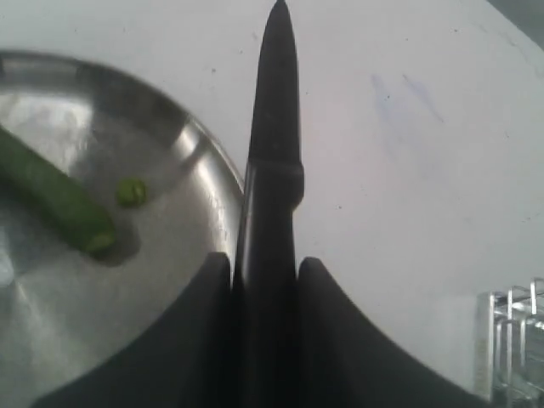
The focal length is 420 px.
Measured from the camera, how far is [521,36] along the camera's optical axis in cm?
41.1

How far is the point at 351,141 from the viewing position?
32.0 cm

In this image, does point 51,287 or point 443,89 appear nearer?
point 51,287

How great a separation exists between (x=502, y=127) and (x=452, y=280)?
0.150 m

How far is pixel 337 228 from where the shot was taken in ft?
0.934

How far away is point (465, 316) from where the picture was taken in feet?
0.879

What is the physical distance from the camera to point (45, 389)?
0.713 ft

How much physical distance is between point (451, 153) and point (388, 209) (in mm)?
78

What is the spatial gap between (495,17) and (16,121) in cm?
43.1

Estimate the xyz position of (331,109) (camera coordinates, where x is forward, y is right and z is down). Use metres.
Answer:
(0.332, 0.047, -0.061)

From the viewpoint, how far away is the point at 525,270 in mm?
291

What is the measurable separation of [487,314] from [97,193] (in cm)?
26.1

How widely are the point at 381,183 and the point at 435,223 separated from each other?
46mm

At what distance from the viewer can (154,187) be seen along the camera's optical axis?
0.274 metres

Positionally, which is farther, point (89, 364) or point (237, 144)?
point (237, 144)

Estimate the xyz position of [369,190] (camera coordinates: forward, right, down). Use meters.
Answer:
(0.302, 0.071, 0.003)

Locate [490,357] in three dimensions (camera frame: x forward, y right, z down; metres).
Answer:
(0.260, 0.135, 0.105)

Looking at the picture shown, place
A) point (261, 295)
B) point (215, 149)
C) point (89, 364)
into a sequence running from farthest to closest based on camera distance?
point (215, 149) > point (89, 364) > point (261, 295)

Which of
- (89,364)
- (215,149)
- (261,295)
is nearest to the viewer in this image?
(261,295)

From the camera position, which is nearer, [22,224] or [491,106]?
[22,224]

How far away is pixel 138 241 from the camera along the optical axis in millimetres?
259

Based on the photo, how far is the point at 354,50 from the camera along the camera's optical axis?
365 mm

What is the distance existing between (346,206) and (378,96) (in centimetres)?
10.8
